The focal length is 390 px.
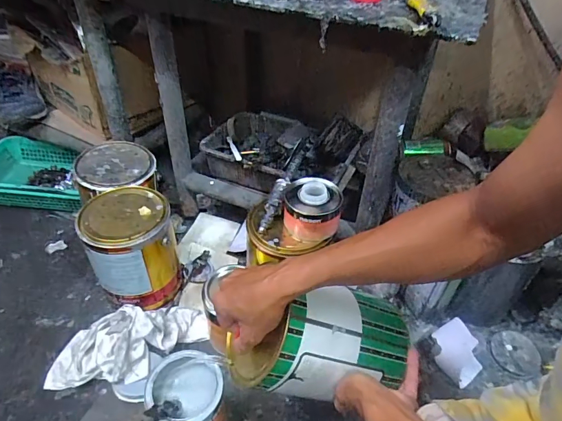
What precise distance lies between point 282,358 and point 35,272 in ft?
2.146

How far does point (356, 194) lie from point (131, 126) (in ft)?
2.011

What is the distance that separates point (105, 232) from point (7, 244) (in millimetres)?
389

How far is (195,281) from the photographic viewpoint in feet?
2.793

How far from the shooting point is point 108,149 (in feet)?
2.780

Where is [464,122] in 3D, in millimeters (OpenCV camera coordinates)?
(418, -201, 899)

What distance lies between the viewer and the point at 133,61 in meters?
0.947

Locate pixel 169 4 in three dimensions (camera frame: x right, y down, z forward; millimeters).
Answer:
(-167, -310, 593)

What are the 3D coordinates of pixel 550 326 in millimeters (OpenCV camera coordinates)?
(496, 213, 726)

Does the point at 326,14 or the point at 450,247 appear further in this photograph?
the point at 326,14

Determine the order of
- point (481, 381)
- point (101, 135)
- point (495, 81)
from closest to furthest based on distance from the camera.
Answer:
1. point (481, 381)
2. point (495, 81)
3. point (101, 135)

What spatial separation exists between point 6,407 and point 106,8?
0.764 meters

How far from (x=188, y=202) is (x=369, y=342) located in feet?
1.931

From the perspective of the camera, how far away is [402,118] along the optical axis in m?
0.603

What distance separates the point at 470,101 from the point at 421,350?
610 millimetres

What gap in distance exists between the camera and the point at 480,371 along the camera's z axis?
722mm

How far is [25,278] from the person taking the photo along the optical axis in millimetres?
828

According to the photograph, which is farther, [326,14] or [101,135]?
[101,135]

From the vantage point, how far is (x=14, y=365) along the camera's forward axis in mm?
685

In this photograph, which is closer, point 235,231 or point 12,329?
point 12,329

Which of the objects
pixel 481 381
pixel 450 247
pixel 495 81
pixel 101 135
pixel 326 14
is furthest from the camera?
pixel 101 135

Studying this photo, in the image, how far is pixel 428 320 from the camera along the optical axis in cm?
79.1

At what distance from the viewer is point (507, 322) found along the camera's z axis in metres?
0.803
